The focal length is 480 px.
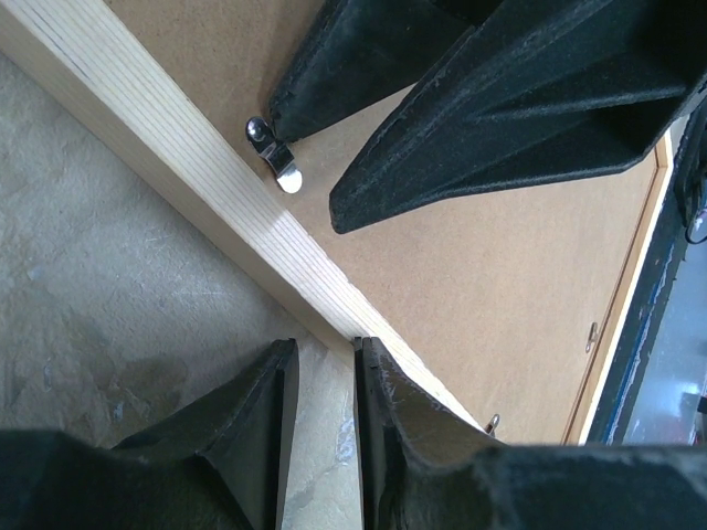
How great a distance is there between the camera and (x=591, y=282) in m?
0.329

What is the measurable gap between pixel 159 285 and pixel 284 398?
43 mm

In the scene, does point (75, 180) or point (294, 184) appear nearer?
point (75, 180)

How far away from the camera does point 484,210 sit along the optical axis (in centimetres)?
21.5

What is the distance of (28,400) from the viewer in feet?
0.333

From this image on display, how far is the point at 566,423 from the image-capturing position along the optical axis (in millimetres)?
321

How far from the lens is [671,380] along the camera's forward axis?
0.603 m

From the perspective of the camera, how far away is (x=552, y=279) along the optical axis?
0.908ft

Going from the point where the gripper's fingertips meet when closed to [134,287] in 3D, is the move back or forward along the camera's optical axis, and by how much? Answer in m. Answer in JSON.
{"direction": "back", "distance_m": 0.032}

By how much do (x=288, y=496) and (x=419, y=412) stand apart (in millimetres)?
96

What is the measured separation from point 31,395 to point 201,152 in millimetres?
65

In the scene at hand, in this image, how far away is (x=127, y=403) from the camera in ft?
0.384

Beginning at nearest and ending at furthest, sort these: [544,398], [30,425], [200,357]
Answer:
[30,425] < [200,357] < [544,398]

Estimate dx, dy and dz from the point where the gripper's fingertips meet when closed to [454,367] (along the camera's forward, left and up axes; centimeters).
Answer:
(5.9, -5.3, -1.8)

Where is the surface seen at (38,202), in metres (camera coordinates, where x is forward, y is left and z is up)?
(0.099, 0.067, 0.013)

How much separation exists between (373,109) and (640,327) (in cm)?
42.3

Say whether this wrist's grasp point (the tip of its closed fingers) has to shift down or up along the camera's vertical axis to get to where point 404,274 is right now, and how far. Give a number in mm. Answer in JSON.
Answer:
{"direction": "up", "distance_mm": 23}

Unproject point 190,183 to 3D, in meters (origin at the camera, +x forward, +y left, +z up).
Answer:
(0.103, 0.036, 0.018)

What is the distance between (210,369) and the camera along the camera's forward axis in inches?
5.24

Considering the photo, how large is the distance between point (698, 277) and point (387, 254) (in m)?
0.682

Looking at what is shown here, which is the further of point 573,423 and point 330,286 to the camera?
point 573,423

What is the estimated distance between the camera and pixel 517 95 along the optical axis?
98 mm

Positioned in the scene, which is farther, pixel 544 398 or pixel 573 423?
pixel 573 423

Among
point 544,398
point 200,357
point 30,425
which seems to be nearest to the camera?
point 30,425

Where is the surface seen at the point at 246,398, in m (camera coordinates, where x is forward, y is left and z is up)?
(0.094, 0.021, -0.026)

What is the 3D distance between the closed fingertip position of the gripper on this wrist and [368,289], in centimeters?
2.7

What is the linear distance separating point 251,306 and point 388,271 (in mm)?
52
